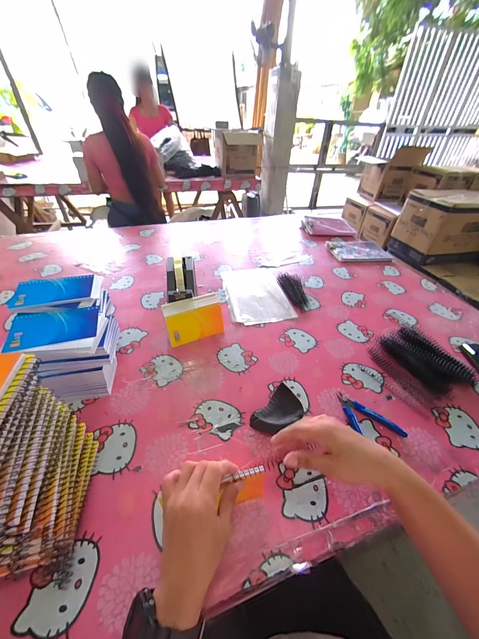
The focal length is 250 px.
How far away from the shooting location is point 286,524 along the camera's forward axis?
0.346 meters

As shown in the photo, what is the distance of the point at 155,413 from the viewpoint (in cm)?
45.9

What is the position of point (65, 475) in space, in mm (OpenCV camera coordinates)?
(-206, 185, 298)

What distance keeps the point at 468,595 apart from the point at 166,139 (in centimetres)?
274.6

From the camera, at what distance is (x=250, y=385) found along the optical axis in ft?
1.679

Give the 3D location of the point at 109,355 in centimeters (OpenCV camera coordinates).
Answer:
(-22.4, 6.2, 43.1)

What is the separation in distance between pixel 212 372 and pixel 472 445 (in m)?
0.478

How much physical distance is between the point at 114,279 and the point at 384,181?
2283mm

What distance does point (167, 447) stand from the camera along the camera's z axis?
0.415 m

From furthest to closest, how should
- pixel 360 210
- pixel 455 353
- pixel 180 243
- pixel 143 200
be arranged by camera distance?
pixel 360 210 → pixel 143 200 → pixel 180 243 → pixel 455 353

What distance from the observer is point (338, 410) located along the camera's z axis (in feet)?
1.552

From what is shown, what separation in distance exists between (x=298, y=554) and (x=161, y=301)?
1.957 feet

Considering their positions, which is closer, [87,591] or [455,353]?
[87,591]

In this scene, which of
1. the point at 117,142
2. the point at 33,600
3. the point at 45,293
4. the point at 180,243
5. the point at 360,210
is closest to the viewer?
the point at 33,600

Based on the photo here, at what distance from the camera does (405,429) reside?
0.454 metres

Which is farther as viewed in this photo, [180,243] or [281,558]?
[180,243]

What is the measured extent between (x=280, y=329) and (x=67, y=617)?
1.820 feet

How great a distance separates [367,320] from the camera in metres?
0.681

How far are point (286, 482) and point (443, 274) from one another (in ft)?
5.802

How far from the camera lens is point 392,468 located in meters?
0.278

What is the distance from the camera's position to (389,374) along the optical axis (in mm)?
536

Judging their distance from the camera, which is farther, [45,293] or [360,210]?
[360,210]

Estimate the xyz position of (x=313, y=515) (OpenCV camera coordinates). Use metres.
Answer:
(0.104, 0.275, 0.354)
